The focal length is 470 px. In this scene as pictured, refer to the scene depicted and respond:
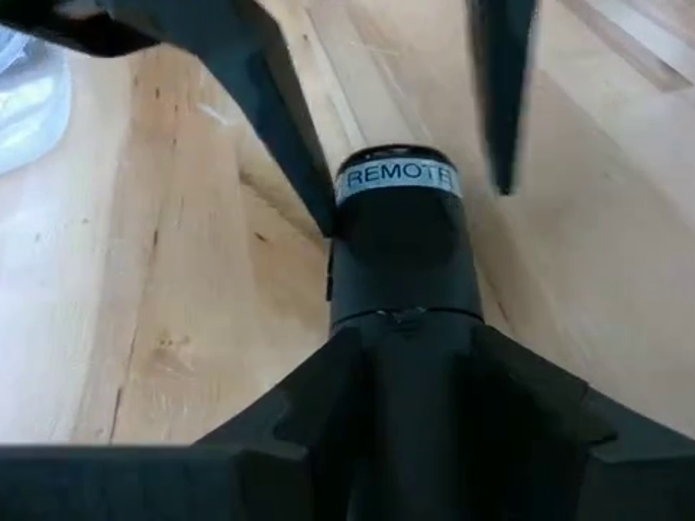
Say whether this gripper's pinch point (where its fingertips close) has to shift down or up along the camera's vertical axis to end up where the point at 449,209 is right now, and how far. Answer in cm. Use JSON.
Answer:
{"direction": "up", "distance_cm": 3.3}

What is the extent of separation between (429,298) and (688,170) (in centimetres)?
9.7

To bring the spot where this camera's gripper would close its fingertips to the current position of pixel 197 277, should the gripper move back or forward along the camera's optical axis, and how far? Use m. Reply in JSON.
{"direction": "forward", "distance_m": 0.033}

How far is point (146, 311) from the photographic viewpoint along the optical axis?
13.7 centimetres

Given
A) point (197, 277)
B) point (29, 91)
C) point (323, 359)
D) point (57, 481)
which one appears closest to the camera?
point (57, 481)

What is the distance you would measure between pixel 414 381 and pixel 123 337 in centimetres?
8.7

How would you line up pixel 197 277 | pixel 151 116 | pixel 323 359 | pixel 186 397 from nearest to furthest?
pixel 323 359 → pixel 186 397 → pixel 197 277 → pixel 151 116

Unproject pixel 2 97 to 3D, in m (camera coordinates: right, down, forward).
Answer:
(-0.150, -0.071, 0.212)

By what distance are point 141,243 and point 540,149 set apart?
0.132 meters

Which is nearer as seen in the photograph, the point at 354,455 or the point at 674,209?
the point at 354,455

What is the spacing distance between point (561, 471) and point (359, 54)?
177 millimetres

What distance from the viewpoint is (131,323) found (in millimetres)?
136

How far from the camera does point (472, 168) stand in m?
0.150

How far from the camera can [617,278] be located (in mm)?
119

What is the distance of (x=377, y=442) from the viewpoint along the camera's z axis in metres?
0.086

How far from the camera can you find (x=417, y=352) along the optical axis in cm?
9.5

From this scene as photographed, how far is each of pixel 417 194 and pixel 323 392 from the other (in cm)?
6.5

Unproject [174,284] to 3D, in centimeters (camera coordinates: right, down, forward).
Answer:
(-5.1, 0.7, 14.2)

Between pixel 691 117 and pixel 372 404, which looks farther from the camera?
pixel 691 117

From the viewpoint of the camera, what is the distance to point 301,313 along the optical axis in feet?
0.420

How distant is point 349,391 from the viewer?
8.0cm

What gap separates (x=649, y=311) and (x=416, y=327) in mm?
63

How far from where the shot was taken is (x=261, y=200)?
155 mm

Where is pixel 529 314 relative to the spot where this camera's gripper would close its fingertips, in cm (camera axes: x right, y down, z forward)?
(3.1, -0.6, 1.0)

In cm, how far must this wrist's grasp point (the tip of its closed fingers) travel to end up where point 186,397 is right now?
5.8

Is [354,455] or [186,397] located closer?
[354,455]

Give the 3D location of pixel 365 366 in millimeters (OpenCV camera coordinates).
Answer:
(4, 22, 95)
